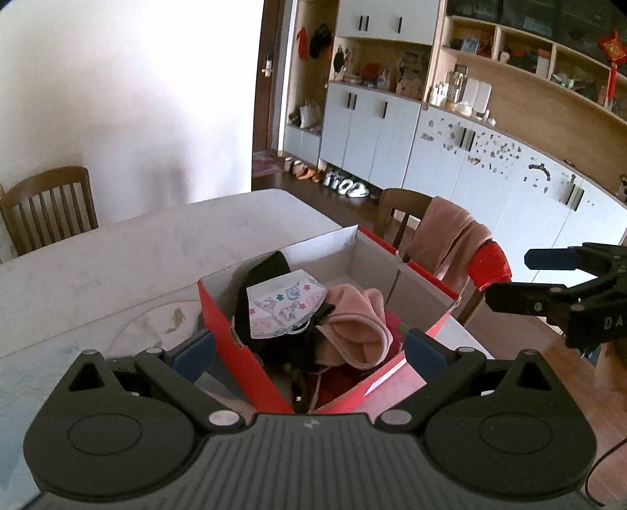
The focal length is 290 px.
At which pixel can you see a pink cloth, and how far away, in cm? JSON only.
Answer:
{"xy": [356, 318], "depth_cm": 28.2}

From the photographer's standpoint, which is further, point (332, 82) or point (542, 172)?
point (332, 82)

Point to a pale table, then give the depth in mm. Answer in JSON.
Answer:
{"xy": [117, 255], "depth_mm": 508}

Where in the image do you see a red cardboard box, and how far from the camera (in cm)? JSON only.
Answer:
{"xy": [234, 345], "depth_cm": 29.4}

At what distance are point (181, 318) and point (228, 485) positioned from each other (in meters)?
0.426

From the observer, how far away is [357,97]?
2.204 metres

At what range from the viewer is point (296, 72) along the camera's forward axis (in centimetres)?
273.8

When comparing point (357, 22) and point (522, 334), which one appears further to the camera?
point (357, 22)

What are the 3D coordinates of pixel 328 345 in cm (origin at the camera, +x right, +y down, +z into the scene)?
(2.0, 9.2, 31.3)

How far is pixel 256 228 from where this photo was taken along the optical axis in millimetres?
639

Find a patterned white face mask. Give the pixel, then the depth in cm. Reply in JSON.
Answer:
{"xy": [285, 306], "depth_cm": 35.5}

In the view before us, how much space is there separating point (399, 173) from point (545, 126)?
48.82 inches

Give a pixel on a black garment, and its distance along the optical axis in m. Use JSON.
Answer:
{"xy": [266, 270], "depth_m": 0.381}

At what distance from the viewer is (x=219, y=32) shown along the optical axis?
0.974 m

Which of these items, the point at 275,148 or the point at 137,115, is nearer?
the point at 137,115

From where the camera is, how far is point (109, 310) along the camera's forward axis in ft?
1.309

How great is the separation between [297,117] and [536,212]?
100.98 inches

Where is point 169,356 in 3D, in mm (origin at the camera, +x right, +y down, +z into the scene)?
(-52, 35, 95)

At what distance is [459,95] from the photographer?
1750 mm

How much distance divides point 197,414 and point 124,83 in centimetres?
133.4

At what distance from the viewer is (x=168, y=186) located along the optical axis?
1268 mm

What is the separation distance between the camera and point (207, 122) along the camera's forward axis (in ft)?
4.010
